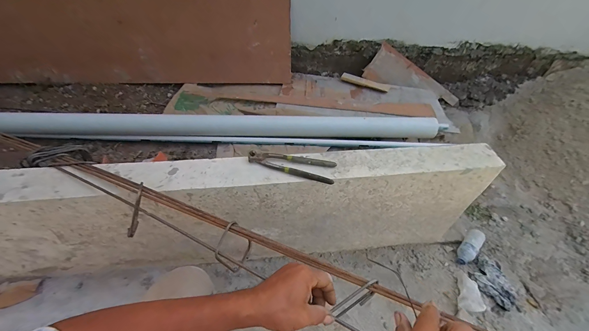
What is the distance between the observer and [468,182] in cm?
70.3

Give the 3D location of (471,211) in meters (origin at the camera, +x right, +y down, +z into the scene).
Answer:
(0.798, 0.208, 1.140)

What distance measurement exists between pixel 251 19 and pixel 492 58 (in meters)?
1.276

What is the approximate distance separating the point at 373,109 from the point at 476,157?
1.895 feet

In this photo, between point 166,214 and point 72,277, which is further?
point 72,277

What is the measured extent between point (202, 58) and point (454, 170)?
3.944 ft

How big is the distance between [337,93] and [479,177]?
0.740 m

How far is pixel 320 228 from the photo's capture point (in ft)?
2.641

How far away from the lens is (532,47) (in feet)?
4.327

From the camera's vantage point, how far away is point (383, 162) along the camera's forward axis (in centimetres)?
66.6

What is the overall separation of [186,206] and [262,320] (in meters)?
0.277

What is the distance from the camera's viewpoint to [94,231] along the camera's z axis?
658 mm

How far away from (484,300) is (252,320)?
92.7 cm

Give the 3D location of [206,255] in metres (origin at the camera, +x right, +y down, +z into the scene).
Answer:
(-0.296, 0.303, 0.854)

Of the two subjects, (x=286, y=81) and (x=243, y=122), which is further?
(x=286, y=81)

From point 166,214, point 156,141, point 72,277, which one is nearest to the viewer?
point 166,214

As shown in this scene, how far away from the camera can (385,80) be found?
1.368 meters

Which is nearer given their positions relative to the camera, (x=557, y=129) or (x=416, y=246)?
(x=416, y=246)

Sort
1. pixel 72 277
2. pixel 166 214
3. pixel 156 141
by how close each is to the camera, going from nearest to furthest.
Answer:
1. pixel 166 214
2. pixel 72 277
3. pixel 156 141

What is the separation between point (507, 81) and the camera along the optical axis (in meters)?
1.436

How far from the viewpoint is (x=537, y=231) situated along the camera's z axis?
1.074 metres

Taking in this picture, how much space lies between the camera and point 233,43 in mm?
1216

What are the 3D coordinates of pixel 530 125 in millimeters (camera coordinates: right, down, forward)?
(1187, -203, 1270)
